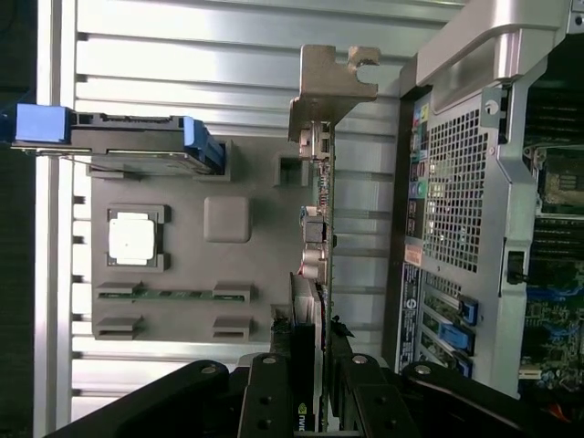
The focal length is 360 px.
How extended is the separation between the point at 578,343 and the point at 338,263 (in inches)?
10.46

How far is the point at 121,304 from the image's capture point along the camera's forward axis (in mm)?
357

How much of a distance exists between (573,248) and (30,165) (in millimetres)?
1404

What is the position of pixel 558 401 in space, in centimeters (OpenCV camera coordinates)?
(27.1, 18.0, 36.0)

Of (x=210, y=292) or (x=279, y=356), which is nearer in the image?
(x=279, y=356)

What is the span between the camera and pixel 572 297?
1.214 feet

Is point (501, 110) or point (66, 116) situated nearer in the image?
point (66, 116)

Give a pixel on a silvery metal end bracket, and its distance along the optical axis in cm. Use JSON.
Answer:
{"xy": [328, 87], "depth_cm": 10.9}

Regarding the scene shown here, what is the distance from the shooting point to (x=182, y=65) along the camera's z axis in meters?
0.355

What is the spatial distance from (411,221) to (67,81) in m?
0.364

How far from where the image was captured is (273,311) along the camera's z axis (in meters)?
0.356

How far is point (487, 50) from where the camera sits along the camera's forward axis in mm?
229

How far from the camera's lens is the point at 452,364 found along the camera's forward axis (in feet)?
0.869

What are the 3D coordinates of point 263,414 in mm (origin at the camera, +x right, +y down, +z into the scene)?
(-6, 42, 78)

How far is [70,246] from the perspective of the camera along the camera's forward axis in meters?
0.359

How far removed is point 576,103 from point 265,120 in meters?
0.313

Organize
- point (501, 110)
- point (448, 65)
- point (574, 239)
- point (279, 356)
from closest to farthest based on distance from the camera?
point (279, 356), point (501, 110), point (448, 65), point (574, 239)

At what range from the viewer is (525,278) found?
0.208 m
